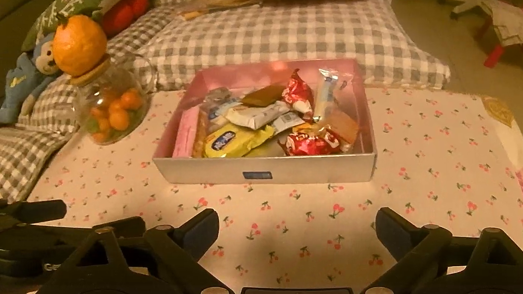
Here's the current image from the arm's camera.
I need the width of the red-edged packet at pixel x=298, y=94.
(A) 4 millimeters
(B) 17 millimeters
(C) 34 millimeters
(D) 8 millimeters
(C)
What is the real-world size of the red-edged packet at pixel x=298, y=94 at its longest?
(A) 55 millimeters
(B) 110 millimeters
(A)
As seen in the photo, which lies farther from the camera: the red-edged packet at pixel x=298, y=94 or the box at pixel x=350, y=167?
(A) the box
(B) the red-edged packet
(B)
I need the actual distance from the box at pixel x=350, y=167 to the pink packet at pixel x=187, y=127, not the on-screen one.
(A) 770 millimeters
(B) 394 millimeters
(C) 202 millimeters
(C)
